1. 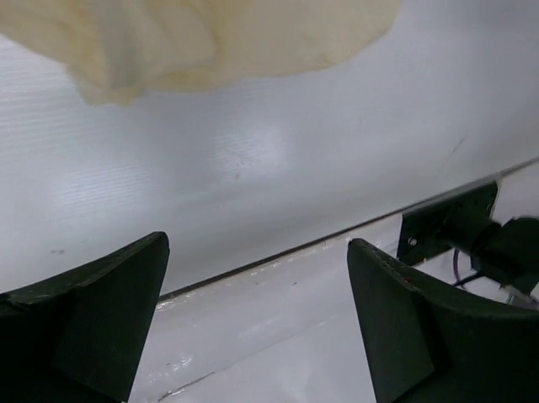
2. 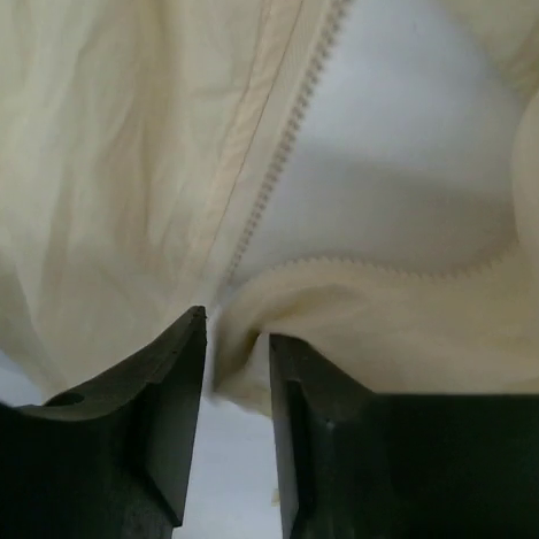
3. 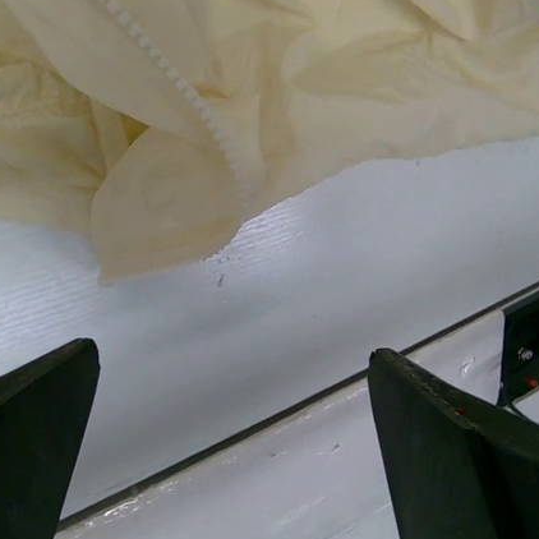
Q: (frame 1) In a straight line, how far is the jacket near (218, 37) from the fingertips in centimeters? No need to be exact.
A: 18 cm.
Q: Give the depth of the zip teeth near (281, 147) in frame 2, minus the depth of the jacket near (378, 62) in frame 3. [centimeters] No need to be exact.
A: -14 cm.
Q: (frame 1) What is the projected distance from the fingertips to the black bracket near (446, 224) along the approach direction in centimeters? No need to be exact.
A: 21 cm.
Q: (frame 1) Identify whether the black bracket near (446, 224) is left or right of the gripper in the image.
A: Right.
